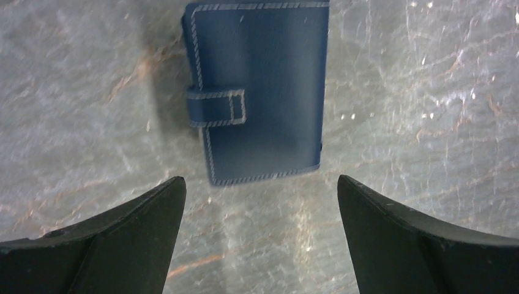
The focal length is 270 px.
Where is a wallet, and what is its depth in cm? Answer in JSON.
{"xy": [256, 41], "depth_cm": 13.1}
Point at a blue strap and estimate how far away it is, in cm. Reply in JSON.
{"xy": [215, 104], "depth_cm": 14.1}
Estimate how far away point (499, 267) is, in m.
0.049
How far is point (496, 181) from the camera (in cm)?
23.3
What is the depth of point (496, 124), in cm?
20.2
